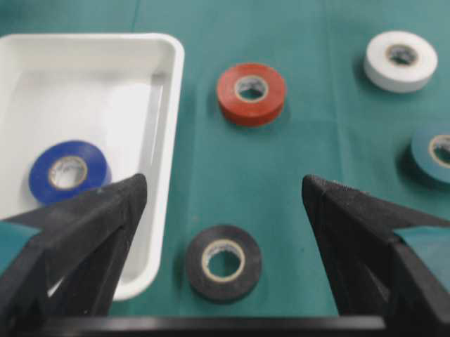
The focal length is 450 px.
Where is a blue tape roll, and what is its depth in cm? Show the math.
Location: (72, 168)
Edges: (29, 184), (103, 156)
Size in pixels = √((103 - 29)² + (184 - 156)²) = 79 px
True size ≈ 7.4 cm
Distance from the camera = focal length × true size / size in pixels = 450 × 7.4 / 79 = 42.2 cm
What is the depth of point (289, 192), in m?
0.436
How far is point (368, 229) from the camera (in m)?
0.108
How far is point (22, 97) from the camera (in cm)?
50.5
